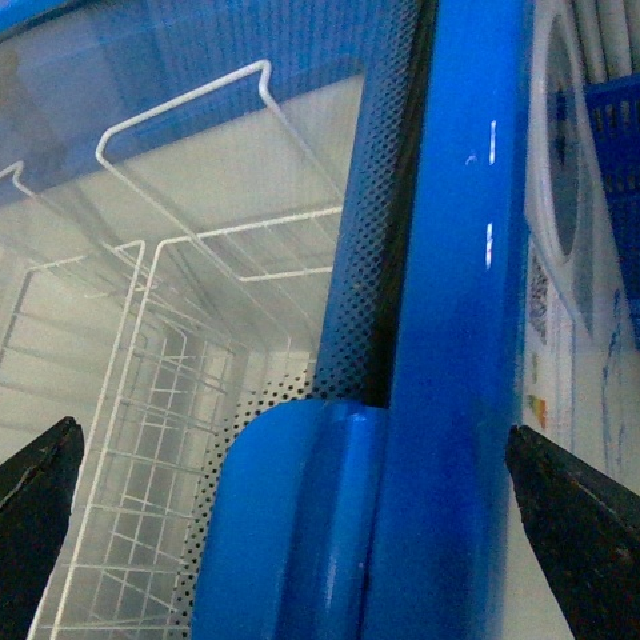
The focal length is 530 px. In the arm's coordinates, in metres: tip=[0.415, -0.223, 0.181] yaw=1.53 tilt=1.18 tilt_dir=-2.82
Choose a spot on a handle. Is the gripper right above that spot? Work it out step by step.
Handle: pixel (274, 480)
Where the gripper would land: (359, 468)
Error right in the picture ~ -0.020 m
Error up in the picture ~ -0.001 m
Picture right, in the arm's axes = (cos(yaw), sin(yaw)) = (cos(1.53), sin(1.53)) = (0.041, 0.999)
Picture up, in the arm's axes = (-sin(yaw), cos(yaw)) = (-0.999, 0.041)
Move = error right * picture right + error up * picture up = -0.020 * (0.041, 0.999) + (-0.001) * (-0.999, 0.041) = (0.000, -0.020) m
Goal = tip + move = (0.415, -0.223) + (0.000, -0.020) = (0.415, -0.243) m
Distance to move = sqrt(0.000**2 + (-0.020)**2) = 0.02000 m
Lined up (within 0.02 m)? 0.02000 >= 0.02, so no
